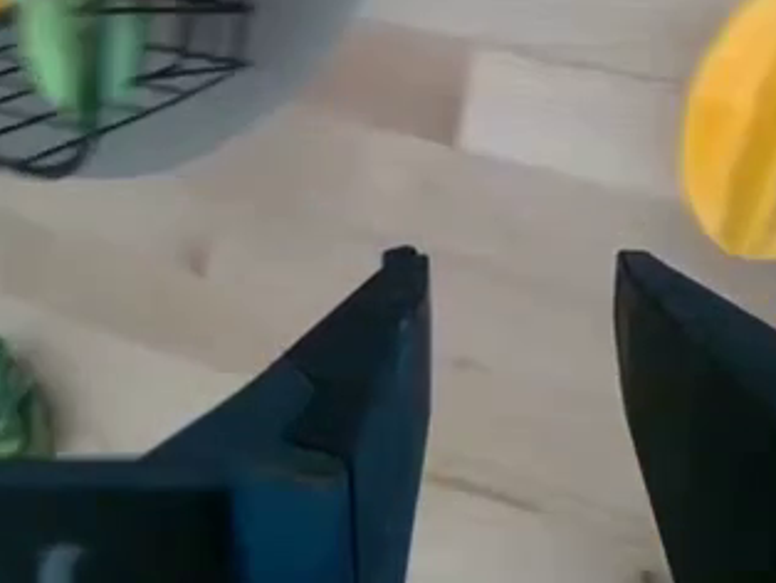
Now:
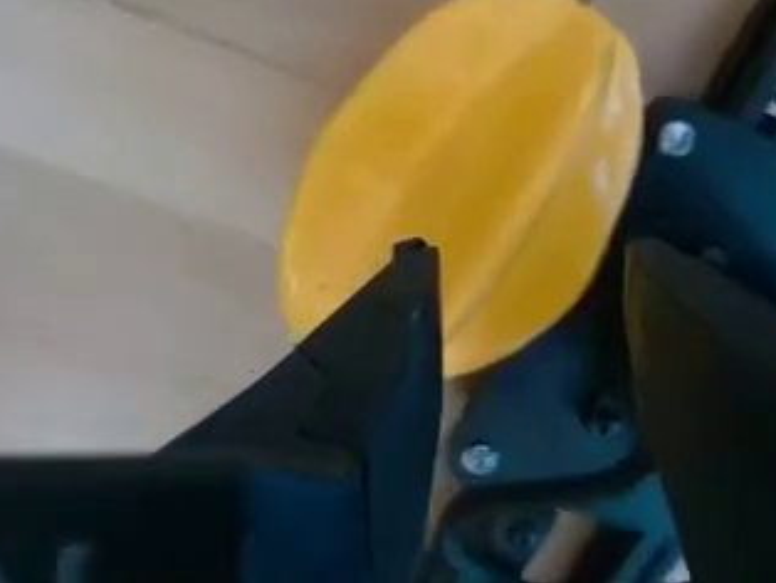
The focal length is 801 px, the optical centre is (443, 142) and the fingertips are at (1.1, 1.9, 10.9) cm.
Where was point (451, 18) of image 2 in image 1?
[746, 14]
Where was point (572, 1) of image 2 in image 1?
out of view
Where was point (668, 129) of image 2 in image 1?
out of view
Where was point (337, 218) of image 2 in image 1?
[705, 170]
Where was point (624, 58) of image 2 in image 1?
out of view
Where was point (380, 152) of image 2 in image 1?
[718, 117]
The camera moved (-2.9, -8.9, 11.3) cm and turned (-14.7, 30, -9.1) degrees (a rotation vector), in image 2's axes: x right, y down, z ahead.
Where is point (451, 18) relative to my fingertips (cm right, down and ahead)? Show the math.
Same point in image 1: (746, 14)
Lens distortion: small
Without the rotation = (746, 14) rotated by (14.7, -30, 9.1) degrees = (351, -181)
Disparity in y = -181 - 18 = -199 px
Pixels from centre = -181 - 142 = -323 px
Depth = (focal length × move down - pixels from centre × move ahead) / disparity = (801 × (-8.9) - (-323) × 11.3) / (-199) = (-7128.9 - (-3649.9)) / (-199) = -3479 / (-199) = 17.5 cm
Right of the camera = (x - centre x) × depth / focal length = (451 - 443) × 17.5 / 801 = 0.2 cm
Down from the camera = (y - centre y) × depth / focal length = (18 - 142) × 17.5 / 801 = -2.7 cm
Offset = (right, down, depth) - fingertips = (0.2, -2.7, 17.5) - (1.1, 1.9, 10.9) = (-0.9, -4.6, 6.6) cm
Would closing now pinch that exact spot? no
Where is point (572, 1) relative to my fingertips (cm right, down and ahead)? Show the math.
Same point in image 1: out of view, so can't triangulate
Depth ≈ 17.7 cm
Right of the camera = (x - centre x) × depth / focal length = (572 - 443) × 17.7 / 801 = 2.9 cm
Down from the camera = (y - centre y) × depth / focal length = (1 - 142) × 17.7 / 801 = -3.1 cm
Offset = (right, down, depth) - fingertips = (2.9, -3.1, 17.7) - (1.1, 1.9, 10.9) = (1.8, -5.0, 6.8) cm
Would closing now pinch that exact spot? no
